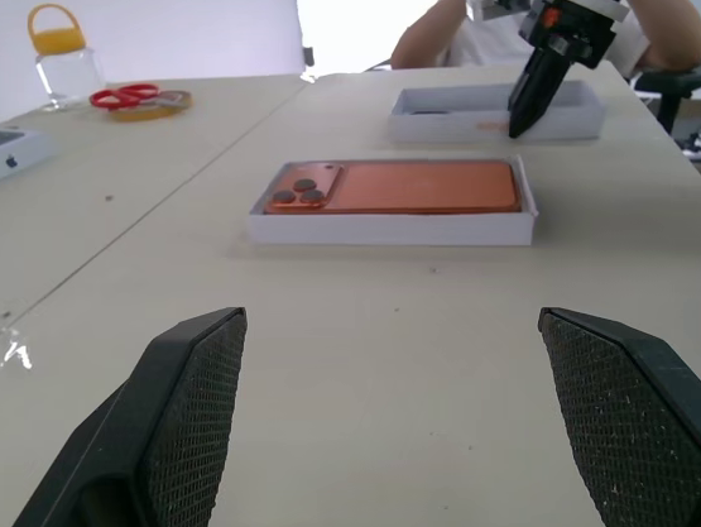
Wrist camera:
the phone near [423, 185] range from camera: 12.9 in
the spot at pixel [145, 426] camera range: 2.4 in
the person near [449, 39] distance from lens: 40.9 in
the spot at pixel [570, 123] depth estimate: 16.7 in
